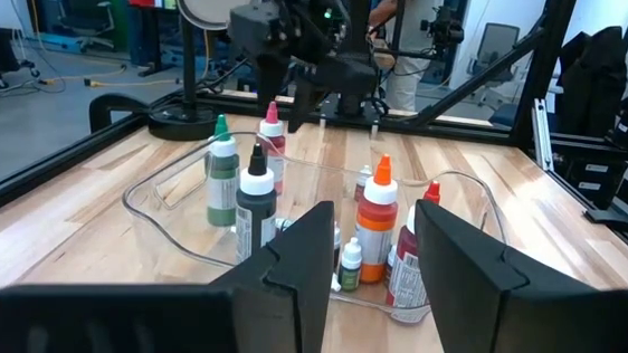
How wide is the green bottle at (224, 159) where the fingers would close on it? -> around 1.2 in
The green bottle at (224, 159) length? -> around 4.7 in
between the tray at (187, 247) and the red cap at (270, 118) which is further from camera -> the red cap
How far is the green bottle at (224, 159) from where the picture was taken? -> around 14.3 in
